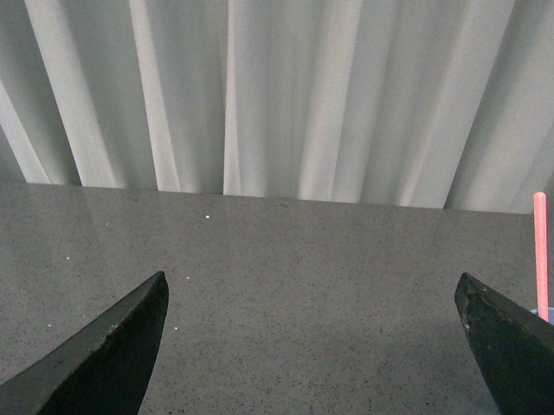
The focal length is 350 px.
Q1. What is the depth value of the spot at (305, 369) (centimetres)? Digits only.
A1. 36.9

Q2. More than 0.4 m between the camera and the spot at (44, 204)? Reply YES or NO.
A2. YES

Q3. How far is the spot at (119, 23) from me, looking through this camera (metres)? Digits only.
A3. 0.548

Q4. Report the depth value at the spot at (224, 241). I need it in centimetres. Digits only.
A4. 56.6

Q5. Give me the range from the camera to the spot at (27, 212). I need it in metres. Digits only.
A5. 0.626

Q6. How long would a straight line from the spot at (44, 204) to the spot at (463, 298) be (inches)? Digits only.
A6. 29.3

